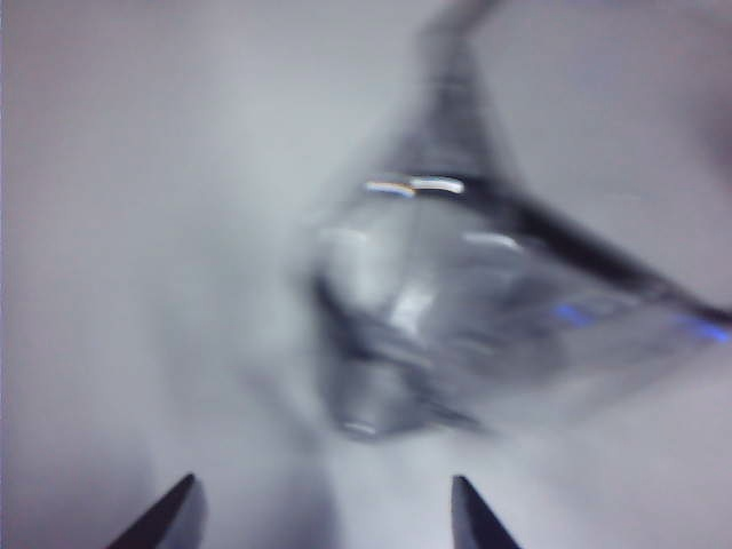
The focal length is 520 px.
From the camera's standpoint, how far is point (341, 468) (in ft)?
0.49

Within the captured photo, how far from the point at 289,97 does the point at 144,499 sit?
0.506ft

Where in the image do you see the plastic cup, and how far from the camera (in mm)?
(458, 309), 180 mm

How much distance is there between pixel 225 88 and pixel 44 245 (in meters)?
0.09

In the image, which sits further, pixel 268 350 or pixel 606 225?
pixel 606 225

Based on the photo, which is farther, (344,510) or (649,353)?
(649,353)

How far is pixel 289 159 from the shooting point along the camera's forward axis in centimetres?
19.8

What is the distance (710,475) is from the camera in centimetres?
16.6

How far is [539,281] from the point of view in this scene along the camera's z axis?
7.52 inches

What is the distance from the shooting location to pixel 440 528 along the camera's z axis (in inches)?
5.73

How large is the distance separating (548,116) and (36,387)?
0.22 metres

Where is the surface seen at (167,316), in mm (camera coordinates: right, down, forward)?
(-64, 12, 161)

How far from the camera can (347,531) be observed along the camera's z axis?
0.14m

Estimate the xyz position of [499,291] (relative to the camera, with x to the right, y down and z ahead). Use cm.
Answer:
(4.4, 0.5, 18.6)

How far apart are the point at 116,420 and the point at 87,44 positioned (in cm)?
15.2

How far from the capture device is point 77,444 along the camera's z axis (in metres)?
0.14

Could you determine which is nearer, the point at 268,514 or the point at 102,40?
the point at 268,514

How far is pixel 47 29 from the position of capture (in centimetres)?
20.7
